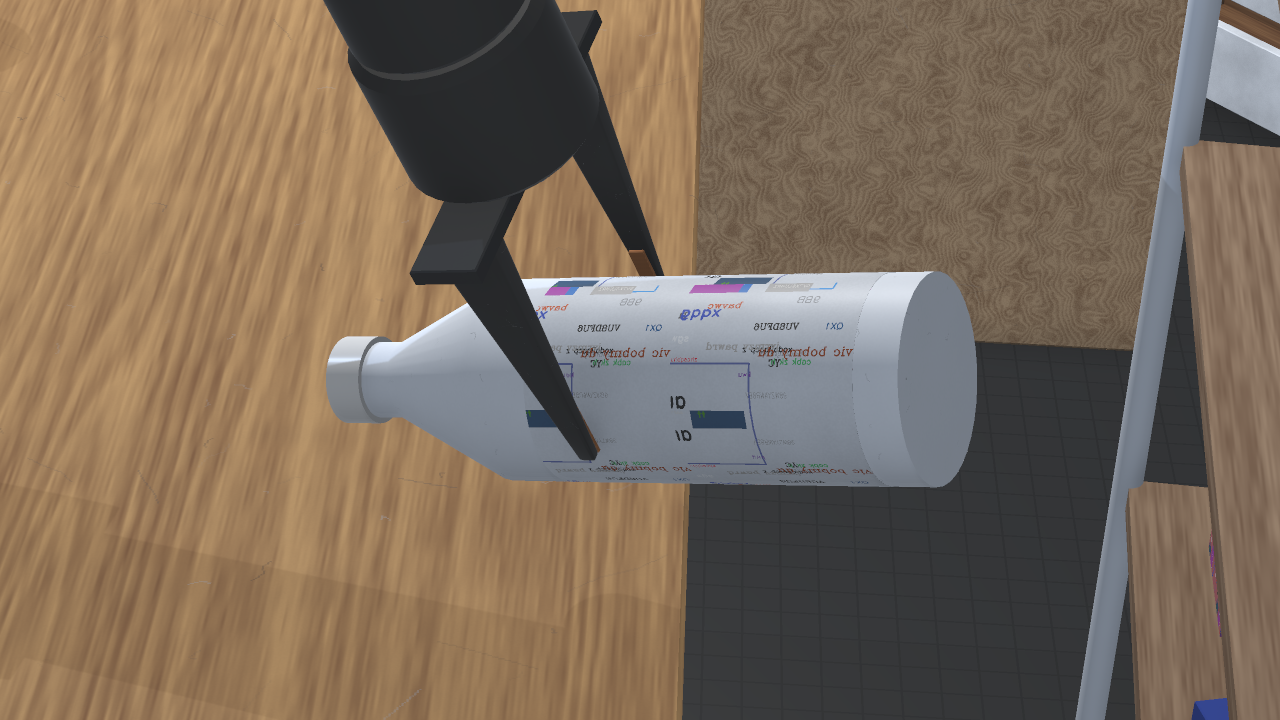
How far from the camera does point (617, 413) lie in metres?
0.99

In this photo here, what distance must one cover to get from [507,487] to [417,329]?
11.7cm

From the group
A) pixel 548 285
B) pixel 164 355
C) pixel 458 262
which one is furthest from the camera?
pixel 164 355

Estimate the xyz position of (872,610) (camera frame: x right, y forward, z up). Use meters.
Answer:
(0.177, 2.365, -0.191)

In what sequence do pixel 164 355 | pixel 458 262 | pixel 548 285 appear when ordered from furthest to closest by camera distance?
pixel 164 355
pixel 548 285
pixel 458 262

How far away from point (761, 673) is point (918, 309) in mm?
1357

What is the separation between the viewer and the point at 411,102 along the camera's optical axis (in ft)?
2.96

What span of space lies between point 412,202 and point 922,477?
43.6cm

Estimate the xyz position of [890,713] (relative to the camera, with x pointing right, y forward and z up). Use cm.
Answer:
(18.3, 226.0, -25.8)

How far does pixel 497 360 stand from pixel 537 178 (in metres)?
0.10

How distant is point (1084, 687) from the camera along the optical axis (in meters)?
2.13

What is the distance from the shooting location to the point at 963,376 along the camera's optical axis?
0.99 m

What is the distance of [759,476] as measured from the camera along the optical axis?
98.6 cm

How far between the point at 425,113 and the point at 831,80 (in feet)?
5.54

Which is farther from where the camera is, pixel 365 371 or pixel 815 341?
pixel 365 371

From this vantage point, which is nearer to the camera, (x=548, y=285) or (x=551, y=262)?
(x=548, y=285)

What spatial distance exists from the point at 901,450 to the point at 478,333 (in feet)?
0.50

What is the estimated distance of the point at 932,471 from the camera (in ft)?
3.18

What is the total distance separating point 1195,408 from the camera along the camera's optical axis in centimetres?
263.0

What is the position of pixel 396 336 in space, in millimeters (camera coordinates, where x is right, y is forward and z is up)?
(-98, 1248, 9)

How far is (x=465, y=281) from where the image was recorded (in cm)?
91.5

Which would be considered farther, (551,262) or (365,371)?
(551,262)

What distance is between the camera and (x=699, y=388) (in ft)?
3.19
